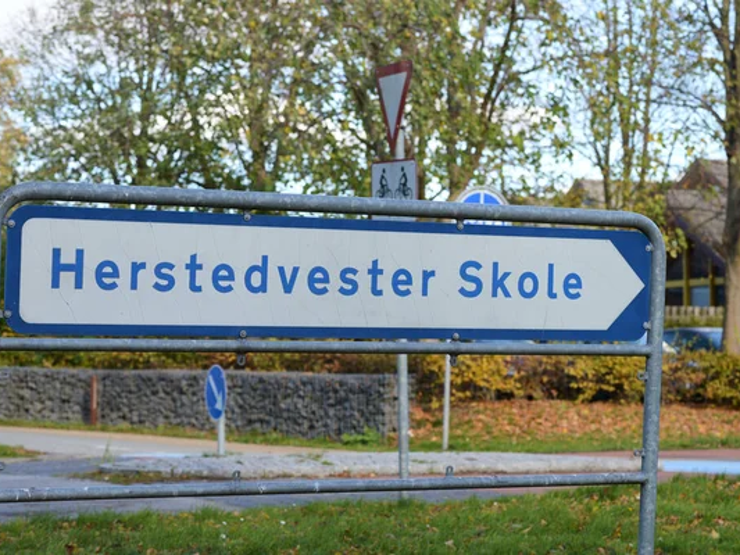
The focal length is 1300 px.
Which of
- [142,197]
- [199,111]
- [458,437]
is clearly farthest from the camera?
[199,111]

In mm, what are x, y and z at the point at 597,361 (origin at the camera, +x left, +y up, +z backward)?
(-3509, -1294, -19946)

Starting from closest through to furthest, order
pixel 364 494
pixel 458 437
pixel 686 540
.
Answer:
pixel 686 540 < pixel 364 494 < pixel 458 437

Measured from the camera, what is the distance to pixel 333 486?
425 cm

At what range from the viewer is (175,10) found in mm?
22805

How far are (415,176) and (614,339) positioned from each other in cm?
426

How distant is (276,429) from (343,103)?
5.11 m

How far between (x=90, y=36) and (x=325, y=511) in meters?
18.3

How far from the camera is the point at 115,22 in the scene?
2340cm

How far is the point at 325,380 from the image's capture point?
60.0ft

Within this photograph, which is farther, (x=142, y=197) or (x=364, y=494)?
(x=364, y=494)

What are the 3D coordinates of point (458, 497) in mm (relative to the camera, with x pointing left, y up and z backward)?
(-668, -1653, -9735)

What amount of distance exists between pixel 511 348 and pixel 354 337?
539 millimetres

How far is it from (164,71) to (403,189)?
16.3 metres

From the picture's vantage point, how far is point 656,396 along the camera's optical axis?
459 cm

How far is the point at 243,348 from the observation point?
13.8 feet

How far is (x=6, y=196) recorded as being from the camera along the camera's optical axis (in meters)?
3.95

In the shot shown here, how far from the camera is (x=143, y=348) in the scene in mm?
4079

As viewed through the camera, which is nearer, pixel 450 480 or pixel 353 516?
pixel 450 480

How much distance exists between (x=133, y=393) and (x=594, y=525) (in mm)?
14509

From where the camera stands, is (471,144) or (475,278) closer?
(475,278)

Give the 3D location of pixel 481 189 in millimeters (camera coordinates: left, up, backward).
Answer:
(-1095, 869, -12770)

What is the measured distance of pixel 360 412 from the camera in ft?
58.9
